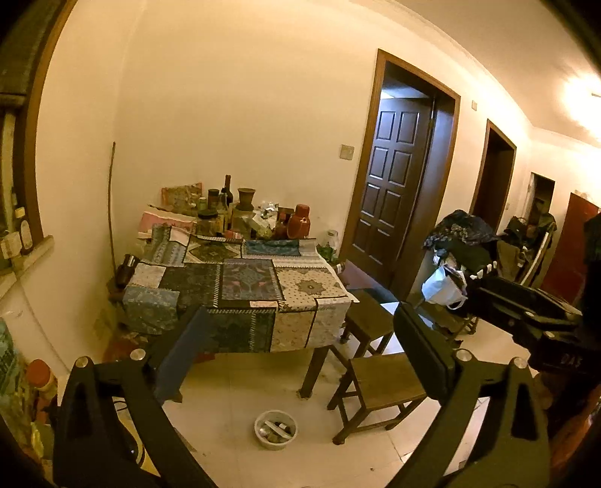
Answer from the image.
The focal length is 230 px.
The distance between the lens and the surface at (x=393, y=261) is 214 cm.
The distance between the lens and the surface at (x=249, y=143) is 114 cm.
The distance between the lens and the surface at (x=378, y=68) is 109 cm.
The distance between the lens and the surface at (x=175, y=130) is 99 cm.
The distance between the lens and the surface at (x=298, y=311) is 70 cm.
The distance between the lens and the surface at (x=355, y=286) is 219 cm.
